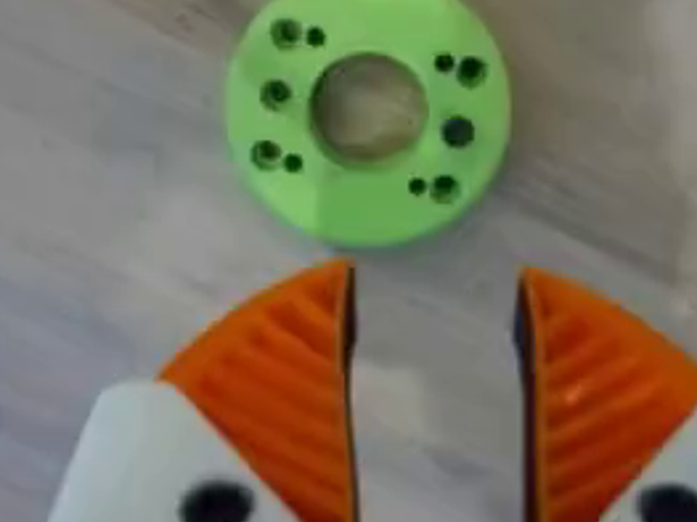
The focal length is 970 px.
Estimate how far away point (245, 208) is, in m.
0.330
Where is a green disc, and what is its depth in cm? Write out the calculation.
Position in the image: (364, 9)
Opposite edges: (226, 105), (510, 105)
Size in pixels = 510 - 226 = 284 px
Real size ≈ 8.8 cm
Depth = focal length · real size / size in pixels = 970 · 8.8 / 284 = 30.1 cm
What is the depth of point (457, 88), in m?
0.298
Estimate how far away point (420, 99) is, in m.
0.312
